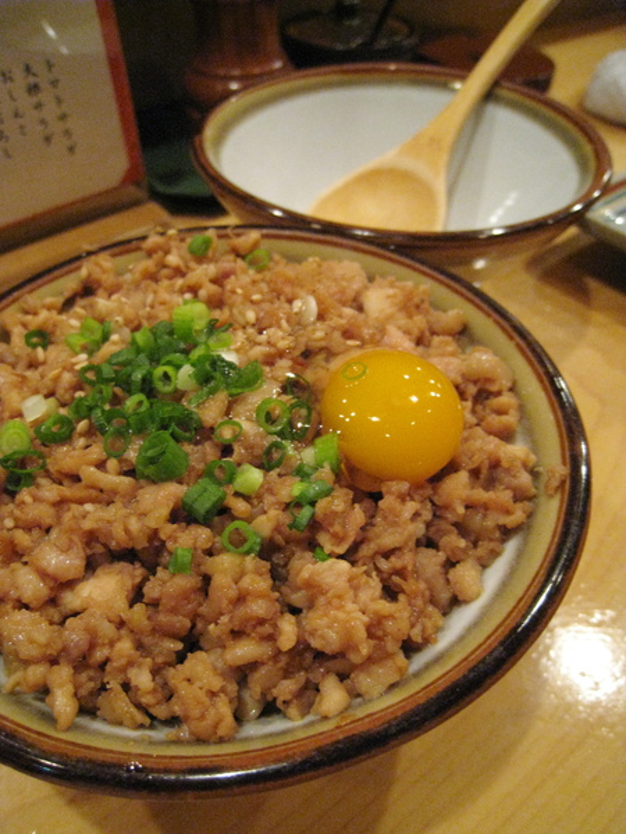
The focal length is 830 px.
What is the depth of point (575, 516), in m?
0.191
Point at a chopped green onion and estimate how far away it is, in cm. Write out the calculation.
Pixel: (160, 458)
Edge pixels: (137, 458), (188, 459)
Size in the image = √((188 − 137)² + (459 − 458)²) = 51 px
True size ≈ 1.2 cm
Distance = focal length × true size / size in the image = 830 × 1.2 / 51 = 19.5 cm
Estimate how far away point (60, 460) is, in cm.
20.5
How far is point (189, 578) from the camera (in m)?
0.186
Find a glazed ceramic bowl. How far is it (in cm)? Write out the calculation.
Pixel: (373, 118)
Edge pixels: (198, 135), (607, 177)
Size in the image = √((607 − 198)² + (177 − 135)²) = 411 px
True size ≈ 17.4 cm
Distance = focal length × true size / size in the image = 830 × 17.4 / 411 = 35.1 cm
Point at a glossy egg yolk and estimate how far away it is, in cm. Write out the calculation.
Pixel: (392, 414)
Edge pixels: (331, 371), (452, 455)
Size in the image = √((452 − 331)² + (455 − 371)²) = 147 px
True size ≈ 3.7 cm
Distance = focal length × true size / size in the image = 830 × 3.7 / 147 = 20.9 cm
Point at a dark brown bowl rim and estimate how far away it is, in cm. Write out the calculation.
Pixel: (409, 236)
Edge pixels: (192, 149), (610, 174)
Size in the image = √((610 − 192)² + (174 − 149)²) = 419 px
True size ≈ 14.1 cm
Distance = focal length × true size / size in the image = 830 × 14.1 / 419 = 27.9 cm
